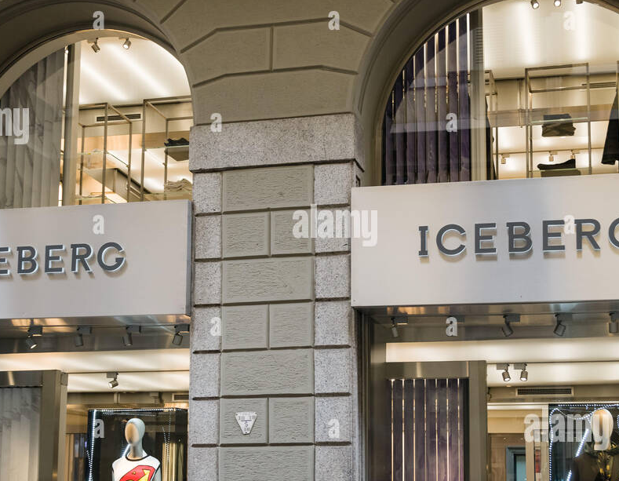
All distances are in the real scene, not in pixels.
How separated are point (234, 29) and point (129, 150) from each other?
188cm

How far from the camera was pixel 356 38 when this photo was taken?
10052 mm

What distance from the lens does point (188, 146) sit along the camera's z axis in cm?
1084

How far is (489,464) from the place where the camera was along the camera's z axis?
9510 millimetres

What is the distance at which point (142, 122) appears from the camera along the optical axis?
1116 centimetres

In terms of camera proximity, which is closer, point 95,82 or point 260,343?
point 260,343

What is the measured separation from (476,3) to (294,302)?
3.74 m

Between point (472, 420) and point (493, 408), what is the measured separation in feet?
0.79

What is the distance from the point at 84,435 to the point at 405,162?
14.5 ft

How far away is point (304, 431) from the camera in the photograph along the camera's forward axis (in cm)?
941

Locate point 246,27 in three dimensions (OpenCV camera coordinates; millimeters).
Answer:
(-641, -2174, 10381)

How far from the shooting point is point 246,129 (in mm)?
10123

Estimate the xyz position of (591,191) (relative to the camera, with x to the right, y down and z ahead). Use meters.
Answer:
(2.59, -0.45, 9.21)

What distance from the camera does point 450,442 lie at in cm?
973

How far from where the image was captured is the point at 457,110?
10480 mm

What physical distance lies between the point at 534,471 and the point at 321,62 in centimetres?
448

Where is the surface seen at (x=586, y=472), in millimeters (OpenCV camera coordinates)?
(2574, 2158, 9261)

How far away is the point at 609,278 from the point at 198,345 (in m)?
3.95

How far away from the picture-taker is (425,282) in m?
9.45

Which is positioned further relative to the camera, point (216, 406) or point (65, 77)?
point (65, 77)

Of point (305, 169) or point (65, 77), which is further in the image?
point (65, 77)
